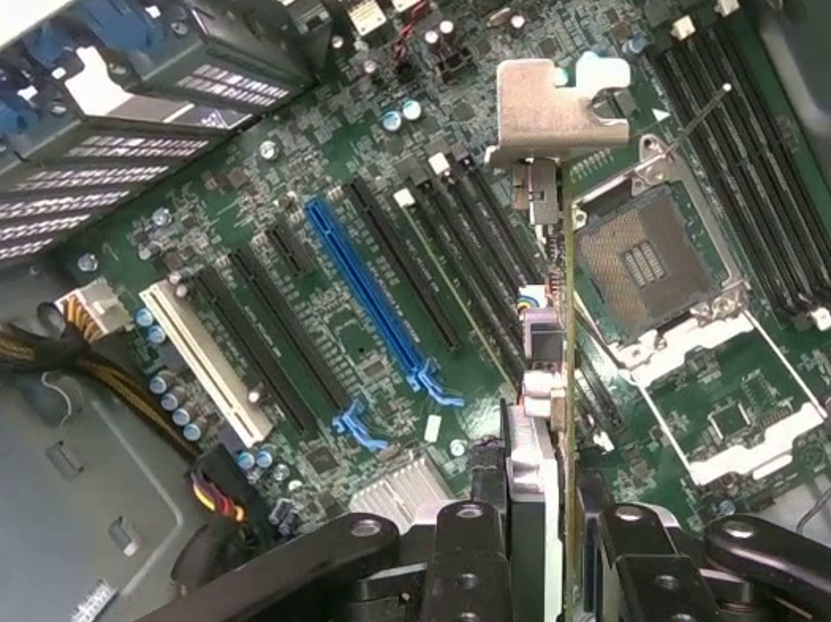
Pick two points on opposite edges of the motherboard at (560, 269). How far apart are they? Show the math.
Actual size ~ 30.6 cm
Endpoints: (247, 476), (793, 116)
Size in the image = sqrt((793 - 247)**2 + (476 - 116)**2) = 654 px
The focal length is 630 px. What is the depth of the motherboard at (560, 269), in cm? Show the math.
Distance = focal length * actual size / size in the image = 630 * 30.6 / 654 = 29.5 cm
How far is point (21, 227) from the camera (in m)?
0.226
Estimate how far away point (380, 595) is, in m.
0.097
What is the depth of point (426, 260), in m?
0.287
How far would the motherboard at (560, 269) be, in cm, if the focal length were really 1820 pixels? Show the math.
Distance = focal length * actual size / size in the image = 1820 * 30.6 / 654 = 85.2 cm
